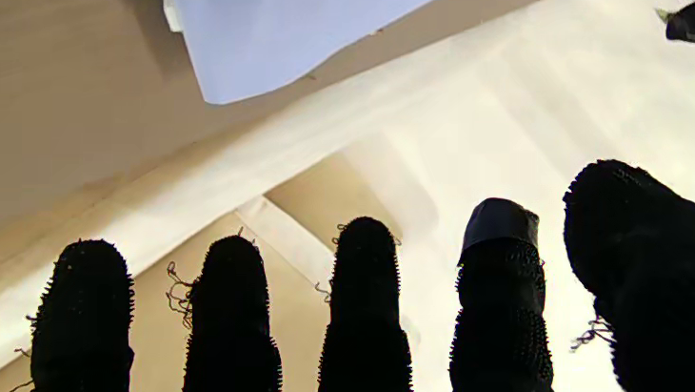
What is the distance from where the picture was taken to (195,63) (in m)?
0.27

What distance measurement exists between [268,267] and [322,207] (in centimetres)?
7.8

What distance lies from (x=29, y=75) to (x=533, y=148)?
0.50m

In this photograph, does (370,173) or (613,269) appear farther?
(370,173)

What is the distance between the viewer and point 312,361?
479 millimetres

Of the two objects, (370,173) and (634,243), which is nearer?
(634,243)

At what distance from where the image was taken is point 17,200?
0.39 meters

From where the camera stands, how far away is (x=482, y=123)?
58.6cm

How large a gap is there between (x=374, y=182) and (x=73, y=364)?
443 millimetres

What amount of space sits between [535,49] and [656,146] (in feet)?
0.61

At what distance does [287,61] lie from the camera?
1.059ft

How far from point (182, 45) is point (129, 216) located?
238 millimetres

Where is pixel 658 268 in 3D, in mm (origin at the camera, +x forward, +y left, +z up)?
(68, -40, -9)

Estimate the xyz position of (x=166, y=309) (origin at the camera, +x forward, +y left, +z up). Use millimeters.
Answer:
(484, 166, -103)

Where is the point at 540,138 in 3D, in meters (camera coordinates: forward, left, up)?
(0.594, -0.222, 0.066)

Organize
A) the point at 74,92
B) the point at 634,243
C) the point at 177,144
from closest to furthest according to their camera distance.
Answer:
the point at 634,243
the point at 74,92
the point at 177,144

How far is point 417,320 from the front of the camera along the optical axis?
19.54 inches

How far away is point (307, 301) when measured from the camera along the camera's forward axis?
1.618ft

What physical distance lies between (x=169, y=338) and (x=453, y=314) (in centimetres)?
26.2

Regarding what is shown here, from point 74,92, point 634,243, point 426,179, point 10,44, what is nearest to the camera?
point 634,243

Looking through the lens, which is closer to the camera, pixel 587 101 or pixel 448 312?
pixel 448 312

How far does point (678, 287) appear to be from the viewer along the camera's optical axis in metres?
0.07

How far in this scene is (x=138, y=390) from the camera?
1.516ft
